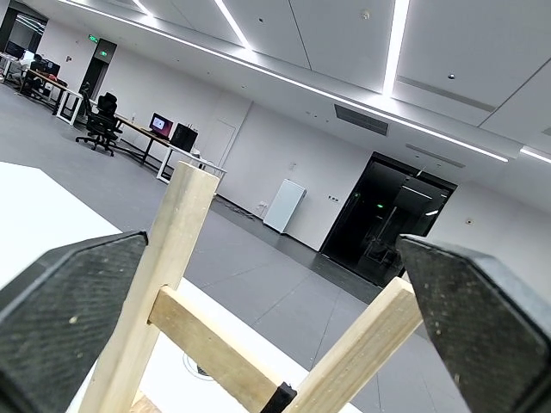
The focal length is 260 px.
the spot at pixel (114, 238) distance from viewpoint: 75 millimeters
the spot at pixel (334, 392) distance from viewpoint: 144 millimeters
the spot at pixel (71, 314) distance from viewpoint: 59 millimeters
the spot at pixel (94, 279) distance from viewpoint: 66 millimeters
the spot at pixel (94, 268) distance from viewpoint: 65 millimeters
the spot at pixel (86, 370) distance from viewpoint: 65 millimeters
